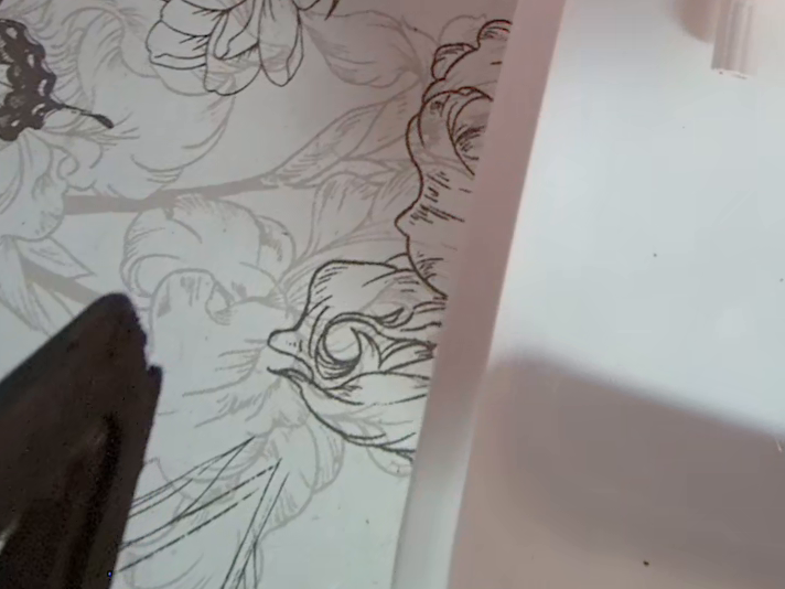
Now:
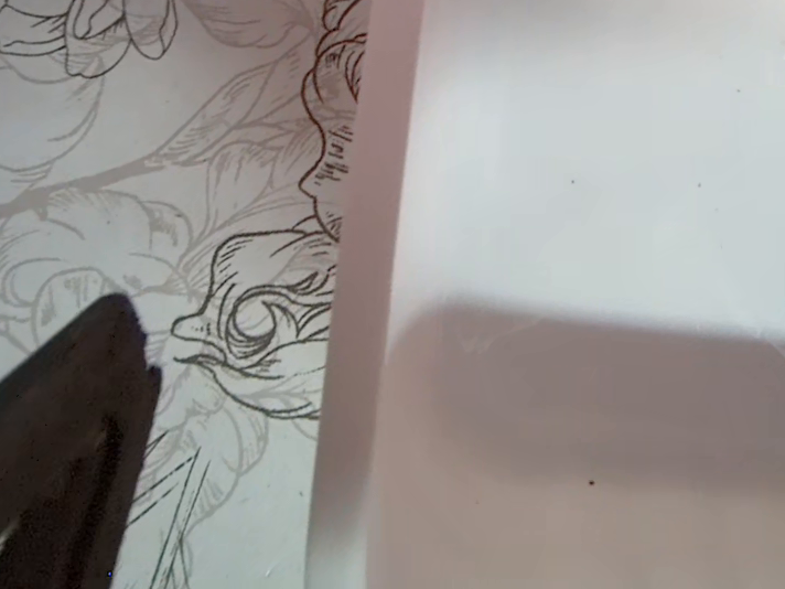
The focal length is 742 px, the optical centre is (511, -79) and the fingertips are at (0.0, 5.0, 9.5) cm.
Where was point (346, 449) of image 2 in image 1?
[439, 476]
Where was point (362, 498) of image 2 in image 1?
[445, 529]
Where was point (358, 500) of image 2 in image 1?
[442, 530]
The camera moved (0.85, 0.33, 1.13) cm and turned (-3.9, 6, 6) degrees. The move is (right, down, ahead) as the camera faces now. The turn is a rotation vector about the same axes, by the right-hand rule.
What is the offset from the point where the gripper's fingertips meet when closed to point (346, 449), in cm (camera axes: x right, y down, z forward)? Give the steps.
Match in image 1: (439, 476)
Lens distortion: small
Corrected for the turn = (439, 476) rotated by (3.9, -6, -6) degrees = (419, 415)
Shift in x = 419 − 346 = 73 px
Pixels from centre = 419 − 511 = -92 px
Depth = (focal length × move right − pixels from centre × move ahead) ÷ shift = (742 × 0.85 − (-92) × 1.13) ÷ 73 = (630.7 − (-103.96)) ÷ 73 = 734.66 ÷ 73 = 10.1 cm
Right of the camera ≈ -2.2 cm
Down from the camera ≈ 6.7 cm
From the fingertips = (right, down, depth) − fingertips = (-2.2, 6.7, 10.1) − (0.0, 5.0, 9.5) = (-2.2, 1.7, 0.6) cm
If I closed now, would that point be between the fingertips? maybe
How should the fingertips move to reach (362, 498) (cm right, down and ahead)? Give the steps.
Match in image 1: (445, 529)
Lens distortion: small
Corrected for the turn = (445, 529) rotated by (3.9, -6, -6) degrees = (430, 462)
Shift in x = 430 − 362 = 68 px
Pixels from centre = 430 − 511 = -81 px
Depth = (focal length × move right − pixels from centre × move ahead) ÷ shift = (742 × 0.85 − (-81) × 1.13) ÷ 68 = (630.7 − (-91.53)) ÷ 68 = 722.23 ÷ 68 = 10.6 cm
Right of the camera ≈ -2.1 cm
Down from the camera ≈ 7.7 cm
From the fingertips = (right, down, depth) − fingertips = (-2.1, 7.7, 10.6) − (0.0, 5.0, 9.5) = (-2.1, 2.7, 1.1) cm
If I closed now, would that point be between the fingertips? no
